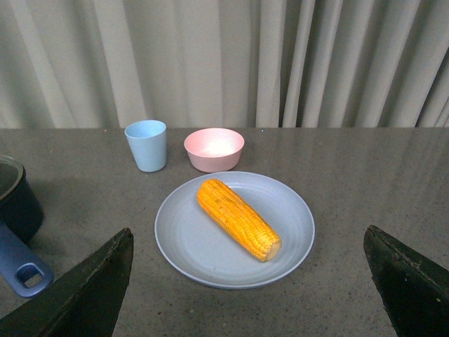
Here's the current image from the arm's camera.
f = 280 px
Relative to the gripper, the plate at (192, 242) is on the left.
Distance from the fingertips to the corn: 11.2 inches.
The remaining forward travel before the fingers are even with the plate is 8.3 inches.
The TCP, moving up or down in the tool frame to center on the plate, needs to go 8.3 inches down.
